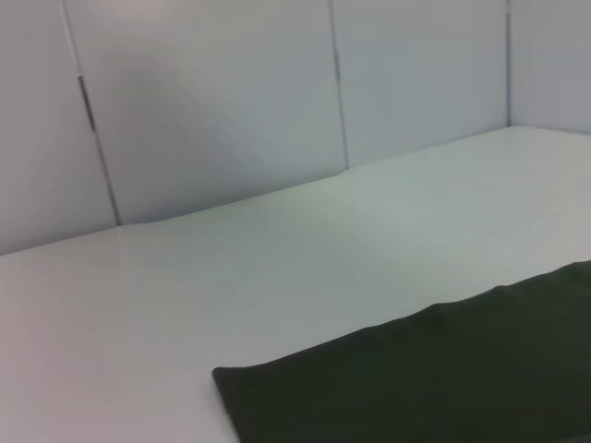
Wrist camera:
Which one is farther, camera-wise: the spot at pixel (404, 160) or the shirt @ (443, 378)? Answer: The spot at pixel (404, 160)
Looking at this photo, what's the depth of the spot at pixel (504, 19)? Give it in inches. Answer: Around 40.9in
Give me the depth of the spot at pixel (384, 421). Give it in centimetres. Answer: Around 37.1cm
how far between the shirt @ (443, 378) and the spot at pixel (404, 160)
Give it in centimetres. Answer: Around 62.5cm
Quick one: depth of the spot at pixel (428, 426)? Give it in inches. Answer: Around 14.2in
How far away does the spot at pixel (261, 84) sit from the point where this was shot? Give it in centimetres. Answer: Around 85.6cm
